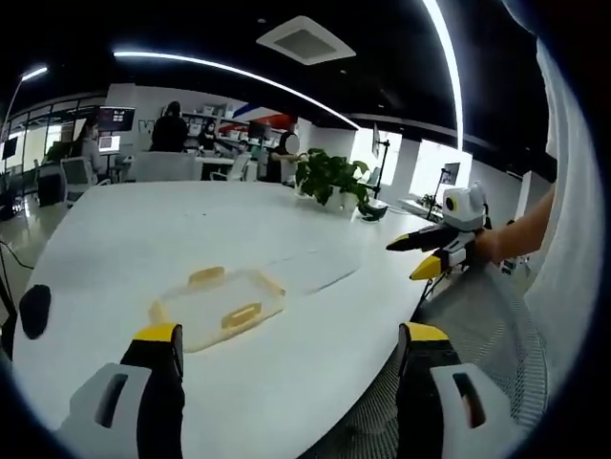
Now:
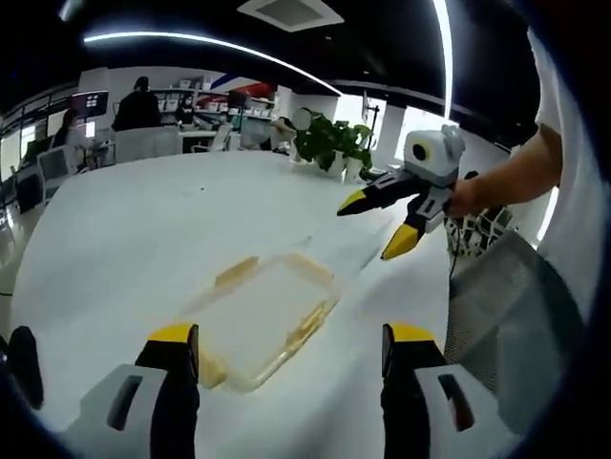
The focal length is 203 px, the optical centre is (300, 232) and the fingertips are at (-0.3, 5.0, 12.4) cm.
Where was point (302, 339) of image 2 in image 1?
[235, 328]
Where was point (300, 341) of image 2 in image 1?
[233, 329]
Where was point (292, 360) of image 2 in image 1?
[226, 341]
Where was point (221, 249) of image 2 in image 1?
[203, 261]
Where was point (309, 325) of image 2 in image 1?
[242, 317]
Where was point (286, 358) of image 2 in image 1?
[222, 339]
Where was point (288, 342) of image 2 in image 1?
[223, 326]
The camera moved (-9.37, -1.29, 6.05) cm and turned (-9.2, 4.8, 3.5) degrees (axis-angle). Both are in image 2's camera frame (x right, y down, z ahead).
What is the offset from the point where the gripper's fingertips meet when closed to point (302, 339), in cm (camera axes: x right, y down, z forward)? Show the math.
Same point in image 1: (235, 328)
Lens distortion: too large to triangulate
Depth ≈ 16.9 cm
Right of the camera ≈ 0.2 cm
Down from the camera ≈ 10.0 cm
Offset = (right, down, depth) − fingertips = (0.2, 10.0, 16.9) − (-0.3, 5.0, 12.4) = (0.5, 5.0, 4.5) cm
Between the fingers? no
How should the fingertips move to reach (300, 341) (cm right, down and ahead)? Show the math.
Same point in image 1: (233, 329)
Lens distortion: too large to triangulate
Depth ≈ 16.7 cm
Right of the camera ≈ 0.0 cm
Down from the camera ≈ 10.1 cm
Offset = (right, down, depth) − fingertips = (0.0, 10.1, 16.7) − (-0.3, 5.0, 12.4) = (0.3, 5.1, 4.3) cm
Between the fingers? no
